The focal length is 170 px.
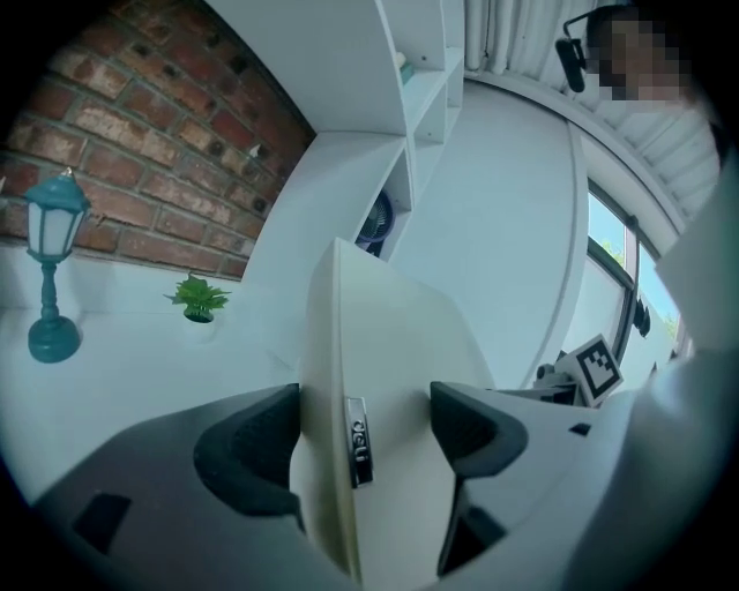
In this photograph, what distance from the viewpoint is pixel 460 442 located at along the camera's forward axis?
0.058m

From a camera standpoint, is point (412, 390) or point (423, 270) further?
point (423, 270)

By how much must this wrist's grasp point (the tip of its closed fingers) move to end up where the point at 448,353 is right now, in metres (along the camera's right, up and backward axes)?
(0.053, 0.009, -0.014)

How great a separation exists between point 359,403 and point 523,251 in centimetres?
89.5

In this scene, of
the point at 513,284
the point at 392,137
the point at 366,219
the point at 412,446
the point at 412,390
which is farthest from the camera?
the point at 513,284

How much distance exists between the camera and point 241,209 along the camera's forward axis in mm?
353

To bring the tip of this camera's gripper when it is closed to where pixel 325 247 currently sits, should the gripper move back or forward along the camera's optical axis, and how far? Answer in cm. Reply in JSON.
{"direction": "forward", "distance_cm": 18.8}

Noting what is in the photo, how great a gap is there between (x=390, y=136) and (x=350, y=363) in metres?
0.409

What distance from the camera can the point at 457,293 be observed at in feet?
2.176

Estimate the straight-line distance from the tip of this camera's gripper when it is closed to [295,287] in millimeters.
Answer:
255

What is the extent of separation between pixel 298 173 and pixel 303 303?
0.293 m

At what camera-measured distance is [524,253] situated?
59.9 cm

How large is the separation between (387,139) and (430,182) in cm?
55.5

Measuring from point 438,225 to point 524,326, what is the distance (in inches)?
22.41

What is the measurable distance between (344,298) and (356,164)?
324 mm

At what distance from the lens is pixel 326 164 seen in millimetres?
312

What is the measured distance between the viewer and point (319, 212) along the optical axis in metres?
0.306

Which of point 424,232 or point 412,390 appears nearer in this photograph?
point 412,390

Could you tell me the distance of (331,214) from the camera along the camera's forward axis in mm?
299

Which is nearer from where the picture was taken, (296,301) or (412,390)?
(412,390)

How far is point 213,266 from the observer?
347 millimetres

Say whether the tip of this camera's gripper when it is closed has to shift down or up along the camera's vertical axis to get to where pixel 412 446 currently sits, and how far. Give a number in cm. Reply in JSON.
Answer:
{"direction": "down", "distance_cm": 2.3}

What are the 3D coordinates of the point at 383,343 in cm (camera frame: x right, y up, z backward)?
(0.9, -2.7, -10.0)

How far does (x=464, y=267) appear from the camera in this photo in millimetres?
663

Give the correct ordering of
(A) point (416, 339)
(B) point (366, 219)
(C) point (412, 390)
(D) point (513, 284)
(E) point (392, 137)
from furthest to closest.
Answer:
(D) point (513, 284)
(B) point (366, 219)
(E) point (392, 137)
(A) point (416, 339)
(C) point (412, 390)

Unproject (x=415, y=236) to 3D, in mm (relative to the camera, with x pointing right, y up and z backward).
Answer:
(199, 263, -720)

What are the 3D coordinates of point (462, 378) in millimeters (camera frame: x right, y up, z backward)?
(72, -63, -118)
